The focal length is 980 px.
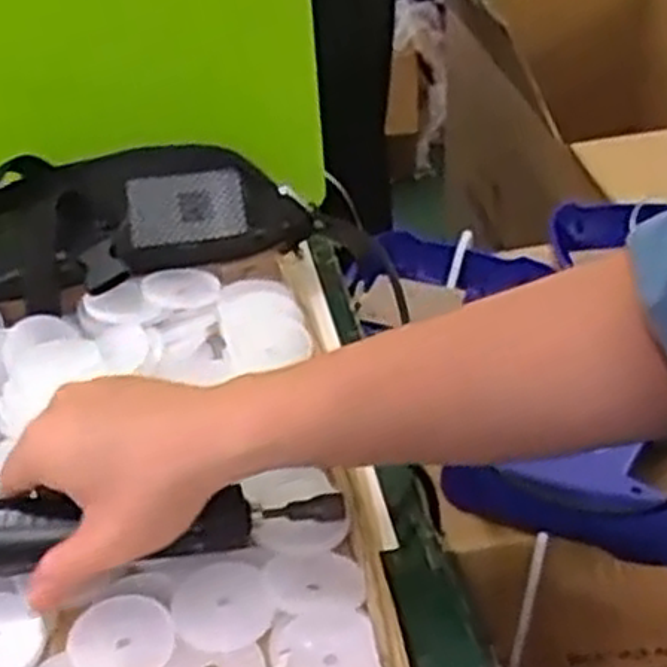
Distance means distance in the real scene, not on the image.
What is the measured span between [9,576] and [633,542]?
15.53 inches

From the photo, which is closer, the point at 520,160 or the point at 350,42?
the point at 350,42

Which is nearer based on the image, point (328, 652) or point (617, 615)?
point (328, 652)

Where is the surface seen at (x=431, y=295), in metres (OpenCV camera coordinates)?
(0.083, -0.032, 0.862)

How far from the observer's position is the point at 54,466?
17.36 inches

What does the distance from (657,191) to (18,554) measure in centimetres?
116.8

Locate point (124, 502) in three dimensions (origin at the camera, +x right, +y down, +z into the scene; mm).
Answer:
(-93, 75, 425)

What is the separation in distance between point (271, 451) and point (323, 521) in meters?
0.08

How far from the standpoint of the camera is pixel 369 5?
4.496 ft

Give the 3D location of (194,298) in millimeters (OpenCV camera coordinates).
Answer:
(-92, -23, 640)

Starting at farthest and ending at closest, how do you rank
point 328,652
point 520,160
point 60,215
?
point 520,160 → point 60,215 → point 328,652

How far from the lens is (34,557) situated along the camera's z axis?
1.544ft

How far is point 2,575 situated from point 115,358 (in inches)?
7.08

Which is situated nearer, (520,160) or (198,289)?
(198,289)

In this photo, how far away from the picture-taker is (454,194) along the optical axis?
1785 millimetres

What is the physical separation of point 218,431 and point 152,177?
299mm

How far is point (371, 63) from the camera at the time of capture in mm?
1418

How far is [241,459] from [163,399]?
5.3 cm

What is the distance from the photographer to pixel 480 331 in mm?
474

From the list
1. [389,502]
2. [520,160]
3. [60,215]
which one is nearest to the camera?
[389,502]

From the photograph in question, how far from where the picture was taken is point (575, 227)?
922mm

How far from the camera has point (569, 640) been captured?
0.69 meters

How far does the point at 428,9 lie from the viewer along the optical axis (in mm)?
2356
